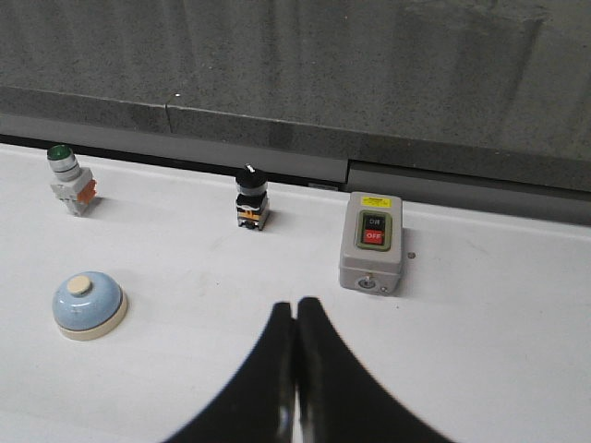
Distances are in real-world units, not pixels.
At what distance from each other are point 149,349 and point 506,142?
42.3cm

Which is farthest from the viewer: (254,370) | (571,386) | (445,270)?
(445,270)

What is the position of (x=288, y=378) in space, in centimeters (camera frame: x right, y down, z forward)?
(-0.1, 2.9, 7.8)

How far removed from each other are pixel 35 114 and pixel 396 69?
482mm

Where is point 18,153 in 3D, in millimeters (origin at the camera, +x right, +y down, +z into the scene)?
(-368, -77, 618)

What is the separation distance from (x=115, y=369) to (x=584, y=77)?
0.69m

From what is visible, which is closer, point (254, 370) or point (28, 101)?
point (254, 370)

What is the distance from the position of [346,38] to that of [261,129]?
27.6cm

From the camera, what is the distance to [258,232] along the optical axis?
52.1 cm

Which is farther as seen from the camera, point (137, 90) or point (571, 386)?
point (137, 90)

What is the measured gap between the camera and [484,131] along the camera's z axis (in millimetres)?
517

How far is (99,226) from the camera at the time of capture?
52.2cm

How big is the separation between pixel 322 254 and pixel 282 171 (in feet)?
0.47

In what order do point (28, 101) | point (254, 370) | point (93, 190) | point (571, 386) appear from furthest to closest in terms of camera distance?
1. point (28, 101)
2. point (93, 190)
3. point (571, 386)
4. point (254, 370)

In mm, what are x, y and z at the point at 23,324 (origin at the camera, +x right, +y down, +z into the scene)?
(-248, 105, 423)

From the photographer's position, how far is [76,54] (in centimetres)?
63.4

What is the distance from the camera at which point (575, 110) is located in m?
0.56

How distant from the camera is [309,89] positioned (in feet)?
1.92

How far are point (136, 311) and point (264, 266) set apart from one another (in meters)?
0.13

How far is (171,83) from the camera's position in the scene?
58.2 centimetres

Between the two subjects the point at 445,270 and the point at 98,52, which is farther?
the point at 98,52

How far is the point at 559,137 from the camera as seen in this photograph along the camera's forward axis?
513 mm

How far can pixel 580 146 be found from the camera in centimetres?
49.9
